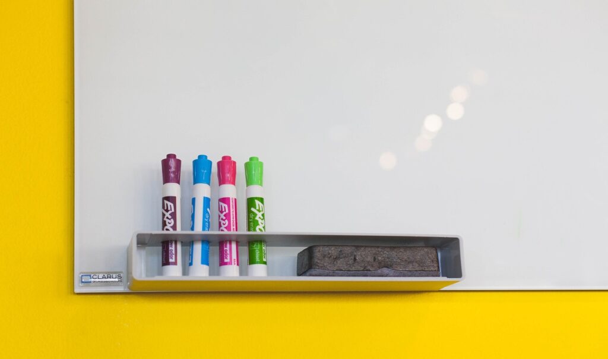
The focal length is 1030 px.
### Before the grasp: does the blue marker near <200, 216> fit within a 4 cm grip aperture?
Yes.

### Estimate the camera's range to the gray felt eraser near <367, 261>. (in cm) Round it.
Approximately 101 cm.

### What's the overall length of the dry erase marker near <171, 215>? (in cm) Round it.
Approximately 12 cm.

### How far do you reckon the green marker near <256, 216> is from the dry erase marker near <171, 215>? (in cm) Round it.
Approximately 8 cm.

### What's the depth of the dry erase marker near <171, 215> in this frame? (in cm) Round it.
Approximately 101 cm.

